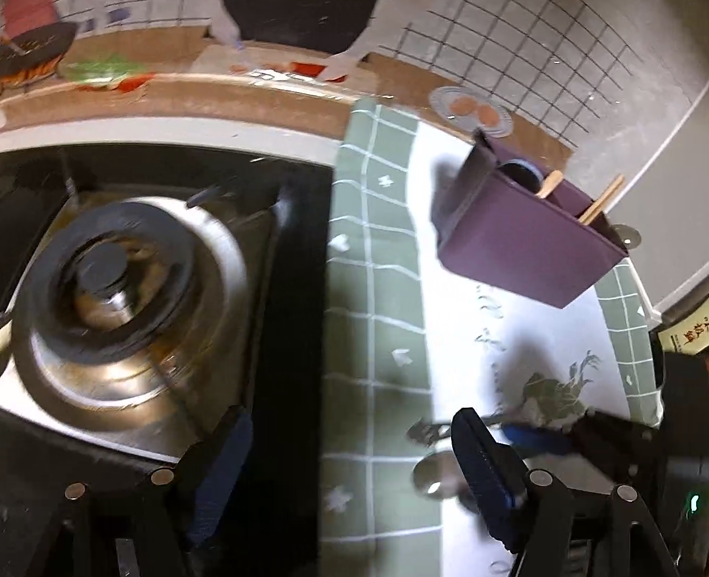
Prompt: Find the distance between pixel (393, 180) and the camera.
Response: 335 mm

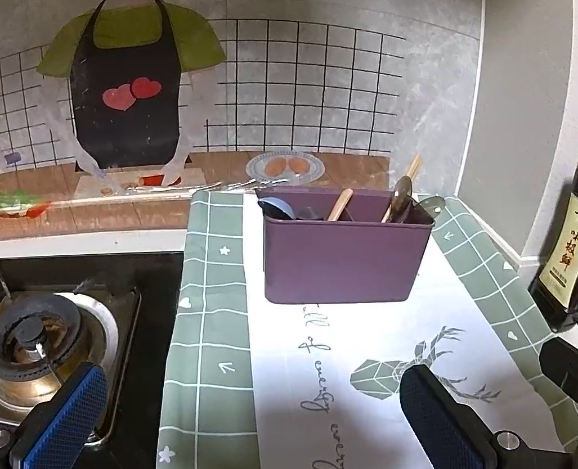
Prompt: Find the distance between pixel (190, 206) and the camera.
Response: 483 mm

